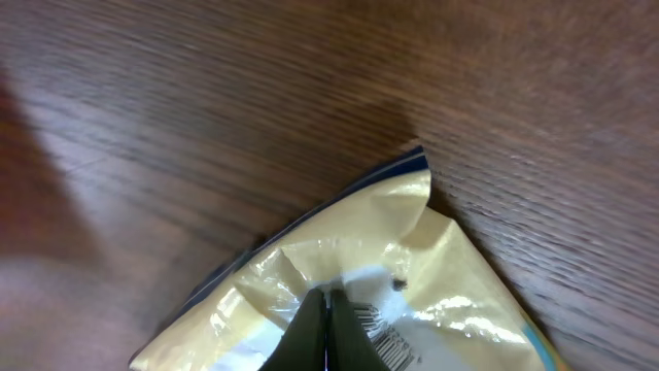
relative position of the barcode at (392, 346) wrt fingertips in gripper coords
(Unit: mm) Roughly is fine. 20 mm to the right, 16 mm down and 0 mm back
Horizontal and vertical move so the jaws point at the packet? (Unit: mm) Roughly is fine. 12 mm to the right and 19 mm up
